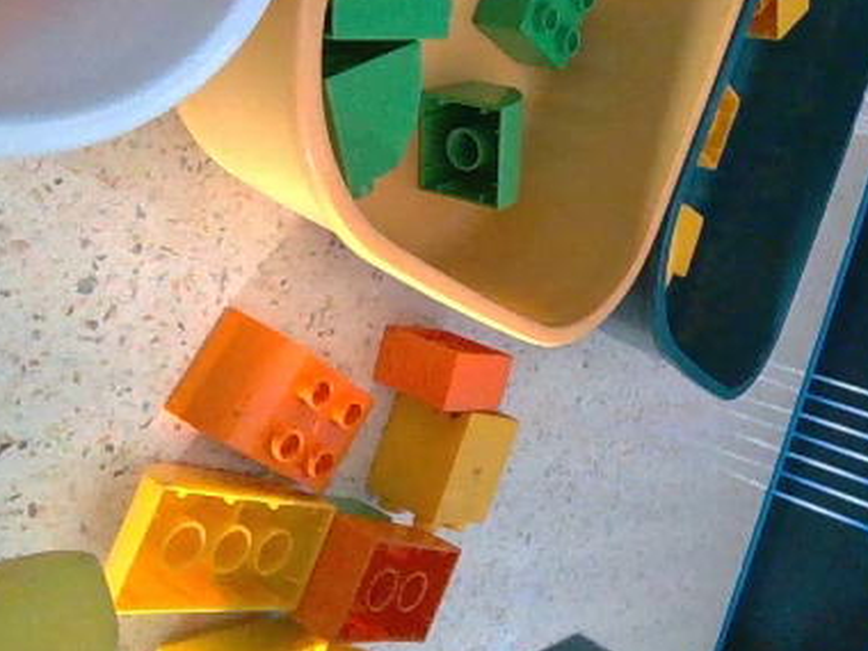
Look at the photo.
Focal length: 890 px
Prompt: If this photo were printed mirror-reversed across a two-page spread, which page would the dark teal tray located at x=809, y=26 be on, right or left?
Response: left

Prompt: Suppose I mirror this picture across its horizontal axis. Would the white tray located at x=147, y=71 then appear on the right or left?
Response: left

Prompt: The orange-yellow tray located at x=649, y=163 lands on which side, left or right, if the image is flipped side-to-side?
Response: left

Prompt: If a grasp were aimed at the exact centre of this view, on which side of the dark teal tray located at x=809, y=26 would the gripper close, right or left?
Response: left

